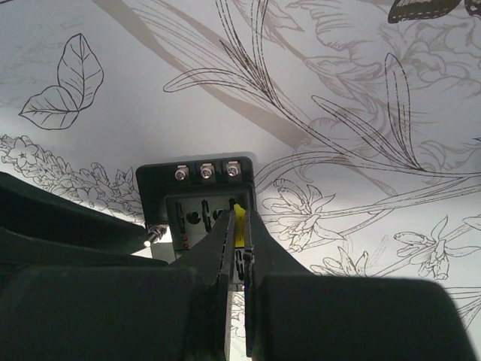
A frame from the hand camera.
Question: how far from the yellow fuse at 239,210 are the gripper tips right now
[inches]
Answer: 0.2

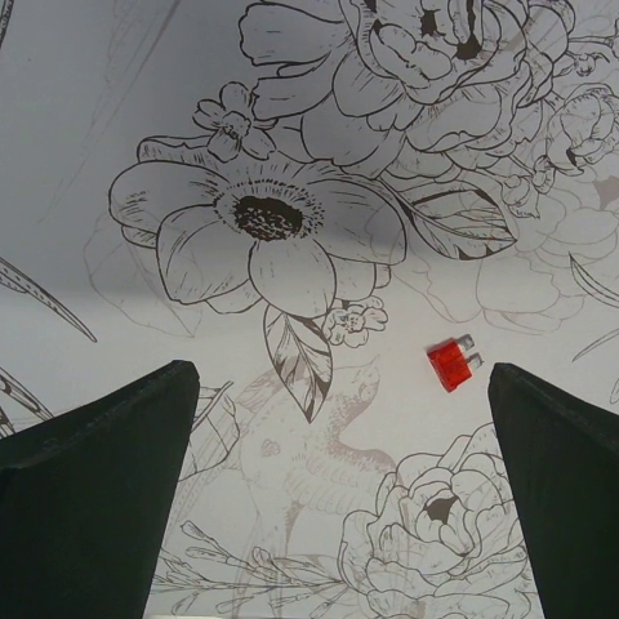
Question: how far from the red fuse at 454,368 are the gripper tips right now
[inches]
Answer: 2.9

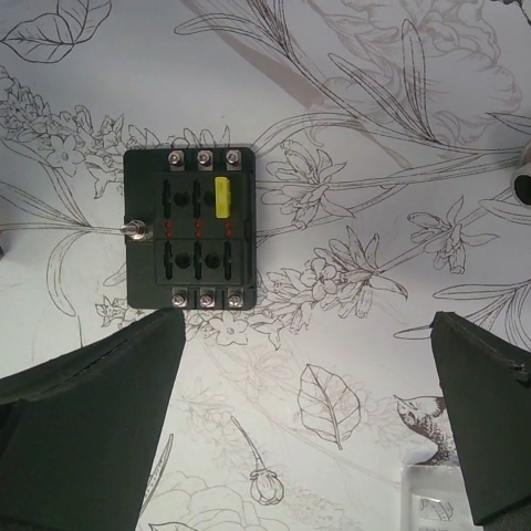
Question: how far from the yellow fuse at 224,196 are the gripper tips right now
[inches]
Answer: 3.3

